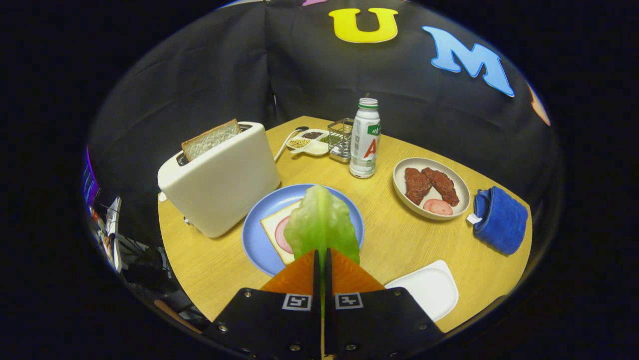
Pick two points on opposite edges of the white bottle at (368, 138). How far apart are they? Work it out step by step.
Actual span ≈ 5.7 cm
Opposite edges: (351, 136), (379, 140)
Span in the image = √((379 − 351)² + (140 − 136)²) = 28 px
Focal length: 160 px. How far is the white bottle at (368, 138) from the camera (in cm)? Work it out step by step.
Depth = focal length × actual span / span in the image = 160 × 5.7 / 28 = 32.6 cm
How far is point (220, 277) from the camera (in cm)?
20.2
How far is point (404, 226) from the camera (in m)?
0.28
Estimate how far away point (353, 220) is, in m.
0.28
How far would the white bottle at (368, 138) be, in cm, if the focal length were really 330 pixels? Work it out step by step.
Depth = focal length × actual span / span in the image = 330 × 5.7 / 28 = 67.2 cm
